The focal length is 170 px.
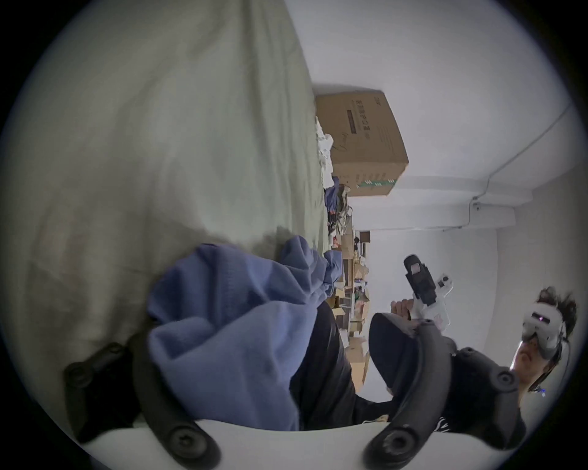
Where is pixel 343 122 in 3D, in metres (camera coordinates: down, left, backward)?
(-0.678, -0.295, -0.876)

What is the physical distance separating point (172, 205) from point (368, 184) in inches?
46.60

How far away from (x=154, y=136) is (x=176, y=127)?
0.057 ft

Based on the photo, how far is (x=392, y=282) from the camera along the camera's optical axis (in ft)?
9.889

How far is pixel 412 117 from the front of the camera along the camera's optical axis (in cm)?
99.7

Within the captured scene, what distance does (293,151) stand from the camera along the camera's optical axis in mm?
310

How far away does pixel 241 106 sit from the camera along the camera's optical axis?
0.427 feet

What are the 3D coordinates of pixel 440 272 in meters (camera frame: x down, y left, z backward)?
(0.765, -3.067, -2.765)

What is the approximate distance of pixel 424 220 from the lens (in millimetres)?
2789

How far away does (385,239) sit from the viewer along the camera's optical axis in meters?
3.144

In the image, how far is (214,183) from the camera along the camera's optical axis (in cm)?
11.1

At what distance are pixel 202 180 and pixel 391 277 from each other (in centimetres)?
363.9

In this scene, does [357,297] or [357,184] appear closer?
[357,184]

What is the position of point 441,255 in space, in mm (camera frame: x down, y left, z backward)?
(425, -3097, -2793)

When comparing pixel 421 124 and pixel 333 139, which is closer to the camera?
pixel 333 139

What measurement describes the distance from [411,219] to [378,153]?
2736 mm

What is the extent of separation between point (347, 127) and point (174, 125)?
1055mm

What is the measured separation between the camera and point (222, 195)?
0.121m

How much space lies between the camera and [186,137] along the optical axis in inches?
3.14

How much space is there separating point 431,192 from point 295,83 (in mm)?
2828

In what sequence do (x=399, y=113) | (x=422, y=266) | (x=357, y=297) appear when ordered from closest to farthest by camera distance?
(x=422, y=266) → (x=399, y=113) → (x=357, y=297)

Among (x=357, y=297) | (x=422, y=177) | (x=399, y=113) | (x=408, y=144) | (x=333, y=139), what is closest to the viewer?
(x=333, y=139)

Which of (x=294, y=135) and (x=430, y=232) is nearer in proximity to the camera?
(x=294, y=135)
